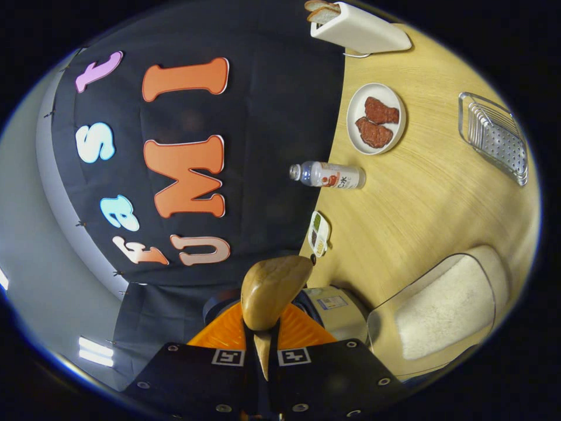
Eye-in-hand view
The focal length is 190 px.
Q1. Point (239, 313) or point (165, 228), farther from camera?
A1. Point (165, 228)

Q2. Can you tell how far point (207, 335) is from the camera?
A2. 7.6 cm

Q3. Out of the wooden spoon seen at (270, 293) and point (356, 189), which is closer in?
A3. The wooden spoon seen at (270, 293)

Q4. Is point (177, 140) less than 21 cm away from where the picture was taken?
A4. No

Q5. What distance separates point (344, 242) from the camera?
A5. 52.8 cm

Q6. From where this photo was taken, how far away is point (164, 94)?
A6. 40.8 cm

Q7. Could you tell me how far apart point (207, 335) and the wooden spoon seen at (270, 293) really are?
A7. 4.8 cm

